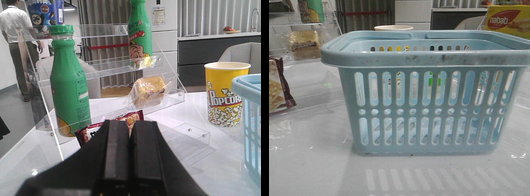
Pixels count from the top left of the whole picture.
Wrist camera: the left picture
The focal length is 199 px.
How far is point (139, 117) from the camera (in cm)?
41.1
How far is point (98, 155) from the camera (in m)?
0.08
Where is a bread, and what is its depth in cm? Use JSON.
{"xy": [150, 90], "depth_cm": 45.8}
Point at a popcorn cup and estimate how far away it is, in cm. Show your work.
Location: (225, 94)
Edge pixels: (226, 126), (227, 62)
Size in pixels = sqrt((227 - 226)^2 + (126 - 62)^2) = 64 px
Physical size: about 19.1 cm
Depth = focal length * physical size / size in pixels = 199 * 19.1 / 64 = 59.4 cm
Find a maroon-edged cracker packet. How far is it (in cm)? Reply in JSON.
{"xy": [87, 132], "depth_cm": 34.5}
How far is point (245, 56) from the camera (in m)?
1.59
